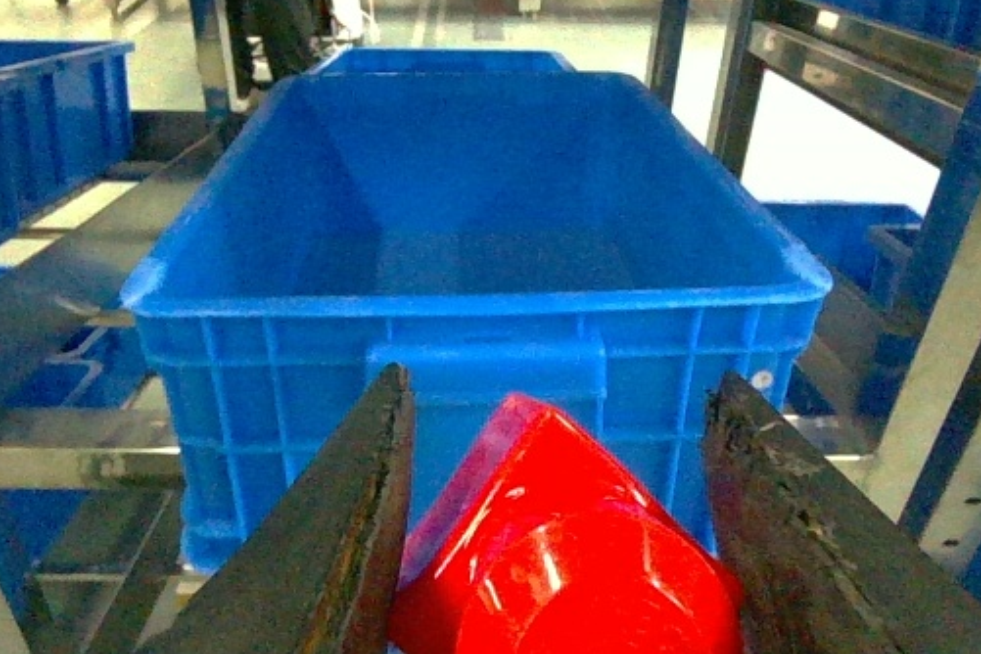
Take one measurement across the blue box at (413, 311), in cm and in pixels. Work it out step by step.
Physical size ~ 31.2 cm
Edges: (138, 330), (829, 284)
Apparent size = sqrt((829 - 138)**2 + (330 - 284)**2) = 693 px
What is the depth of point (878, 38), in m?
0.847
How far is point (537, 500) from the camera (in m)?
0.081
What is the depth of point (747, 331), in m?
0.352
